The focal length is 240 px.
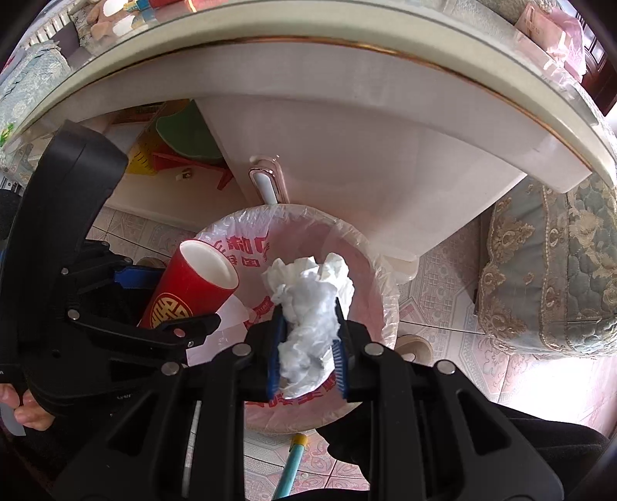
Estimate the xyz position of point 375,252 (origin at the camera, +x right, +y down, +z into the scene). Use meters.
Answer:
(0.068, 0.005, 0.238)

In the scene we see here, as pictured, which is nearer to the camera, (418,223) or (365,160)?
(365,160)

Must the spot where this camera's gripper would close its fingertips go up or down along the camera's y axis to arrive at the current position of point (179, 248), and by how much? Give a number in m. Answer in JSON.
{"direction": "up", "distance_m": 0.036}

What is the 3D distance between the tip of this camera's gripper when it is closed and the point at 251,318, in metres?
0.24

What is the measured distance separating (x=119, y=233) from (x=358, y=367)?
2.446ft

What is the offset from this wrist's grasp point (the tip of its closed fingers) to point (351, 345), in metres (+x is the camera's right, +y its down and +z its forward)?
(0.014, 0.000, -0.048)

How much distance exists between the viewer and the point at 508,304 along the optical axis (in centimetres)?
26.3

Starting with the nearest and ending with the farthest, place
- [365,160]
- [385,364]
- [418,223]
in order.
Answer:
[385,364], [365,160], [418,223]

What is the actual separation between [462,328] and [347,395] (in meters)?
0.53

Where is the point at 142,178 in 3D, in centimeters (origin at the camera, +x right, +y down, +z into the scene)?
(-41.1, -17.0, 46.3)

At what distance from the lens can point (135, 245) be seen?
524 millimetres

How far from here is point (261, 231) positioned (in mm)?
271

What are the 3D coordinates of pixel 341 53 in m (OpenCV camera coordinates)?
(0.011, -0.067, 0.061)

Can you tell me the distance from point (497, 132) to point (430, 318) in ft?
1.55

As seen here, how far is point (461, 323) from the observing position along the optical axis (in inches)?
17.53

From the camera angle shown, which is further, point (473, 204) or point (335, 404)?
point (335, 404)

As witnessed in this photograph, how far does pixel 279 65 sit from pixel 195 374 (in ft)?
0.39

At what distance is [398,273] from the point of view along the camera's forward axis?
380 millimetres

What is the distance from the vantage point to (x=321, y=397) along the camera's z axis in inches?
9.64

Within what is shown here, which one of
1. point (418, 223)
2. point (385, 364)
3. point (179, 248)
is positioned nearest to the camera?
point (385, 364)

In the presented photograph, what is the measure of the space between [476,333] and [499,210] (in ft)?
0.96

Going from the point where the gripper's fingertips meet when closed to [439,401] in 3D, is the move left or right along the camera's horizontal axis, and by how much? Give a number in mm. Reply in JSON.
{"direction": "right", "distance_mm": 37}

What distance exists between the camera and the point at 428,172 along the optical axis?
0.17 metres

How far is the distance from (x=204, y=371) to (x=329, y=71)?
120 mm

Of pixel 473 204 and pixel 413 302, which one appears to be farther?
pixel 413 302

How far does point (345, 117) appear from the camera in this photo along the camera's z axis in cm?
13.9

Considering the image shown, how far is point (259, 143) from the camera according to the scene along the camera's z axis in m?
0.19
